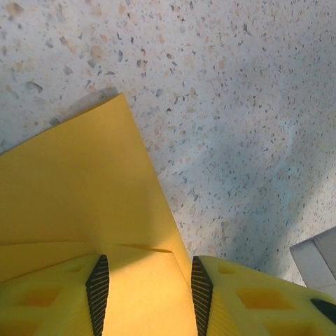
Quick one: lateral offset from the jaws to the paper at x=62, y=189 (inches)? left: 1.0
